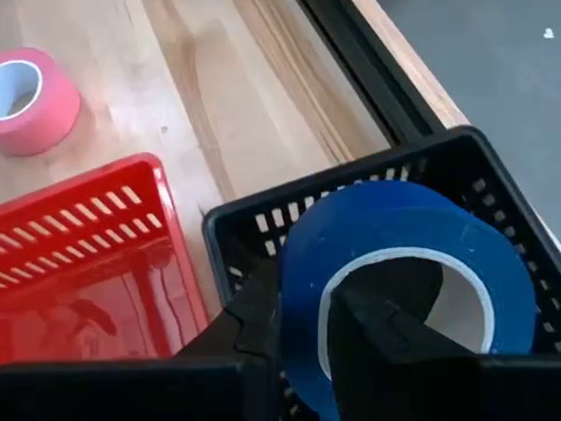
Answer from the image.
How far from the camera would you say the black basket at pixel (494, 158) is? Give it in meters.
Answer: ~0.143 meters
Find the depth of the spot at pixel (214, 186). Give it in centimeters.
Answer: ~20.7 centimeters
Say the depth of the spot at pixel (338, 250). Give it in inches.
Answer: ~3.4 inches
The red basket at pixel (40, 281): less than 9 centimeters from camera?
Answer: No
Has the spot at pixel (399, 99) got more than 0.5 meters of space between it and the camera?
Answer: No
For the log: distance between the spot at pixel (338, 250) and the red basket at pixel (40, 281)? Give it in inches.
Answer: ~6.9 inches
